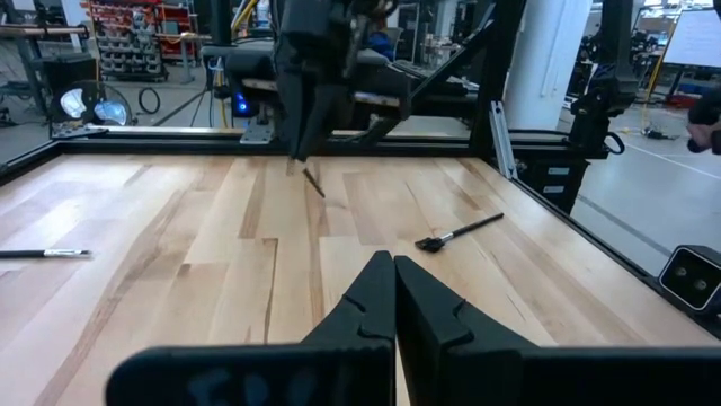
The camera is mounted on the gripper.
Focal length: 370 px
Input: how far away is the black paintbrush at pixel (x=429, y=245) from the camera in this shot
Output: 15.6 inches
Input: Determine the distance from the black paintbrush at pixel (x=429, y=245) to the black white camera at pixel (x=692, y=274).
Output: 9.1 inches
